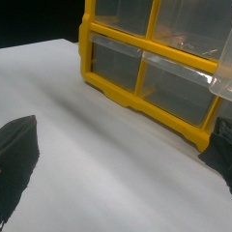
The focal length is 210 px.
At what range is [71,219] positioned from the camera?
0.661ft

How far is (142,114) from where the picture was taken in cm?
36.7

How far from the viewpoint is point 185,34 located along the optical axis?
0.279m

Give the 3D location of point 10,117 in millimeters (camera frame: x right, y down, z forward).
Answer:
(-163, 2, 316)

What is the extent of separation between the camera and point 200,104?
11.61 inches

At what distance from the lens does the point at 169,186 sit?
250 millimetres

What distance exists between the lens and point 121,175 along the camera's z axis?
0.832 feet

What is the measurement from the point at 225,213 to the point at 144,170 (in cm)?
9.5

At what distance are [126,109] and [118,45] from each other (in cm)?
10.8

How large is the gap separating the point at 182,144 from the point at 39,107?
0.770 ft

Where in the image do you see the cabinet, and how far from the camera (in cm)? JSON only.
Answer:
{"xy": [148, 53], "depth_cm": 31.3}

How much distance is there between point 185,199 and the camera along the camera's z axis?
0.239 m

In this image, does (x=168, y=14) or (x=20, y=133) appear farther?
(x=168, y=14)

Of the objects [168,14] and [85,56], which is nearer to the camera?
[168,14]

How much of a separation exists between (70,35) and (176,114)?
51.2 centimetres

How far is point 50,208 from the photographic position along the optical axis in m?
0.207

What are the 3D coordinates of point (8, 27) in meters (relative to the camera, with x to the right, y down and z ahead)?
(-0.289, -0.238, 0.542)

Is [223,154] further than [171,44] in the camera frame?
No
